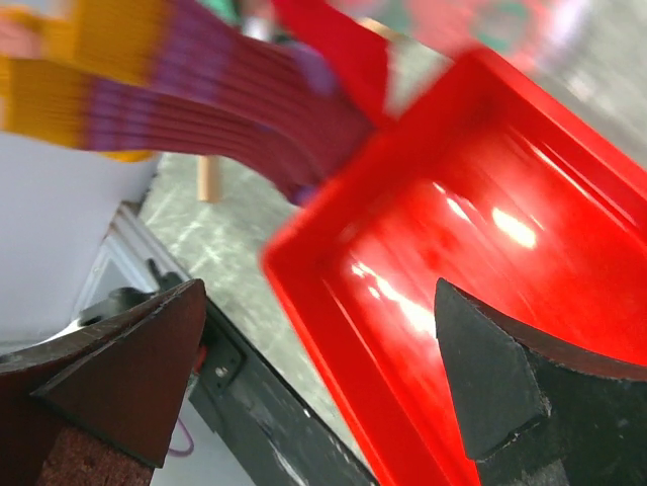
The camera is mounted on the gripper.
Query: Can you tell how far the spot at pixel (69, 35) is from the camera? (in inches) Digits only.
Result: 7.6
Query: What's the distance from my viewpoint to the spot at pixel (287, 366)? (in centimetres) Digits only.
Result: 47.9
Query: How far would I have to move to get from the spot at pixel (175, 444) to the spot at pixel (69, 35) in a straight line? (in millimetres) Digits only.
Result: 468
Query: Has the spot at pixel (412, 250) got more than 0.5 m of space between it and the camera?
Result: no
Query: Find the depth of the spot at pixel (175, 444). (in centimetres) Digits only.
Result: 49.2
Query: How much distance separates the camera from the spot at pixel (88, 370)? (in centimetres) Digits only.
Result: 7.9
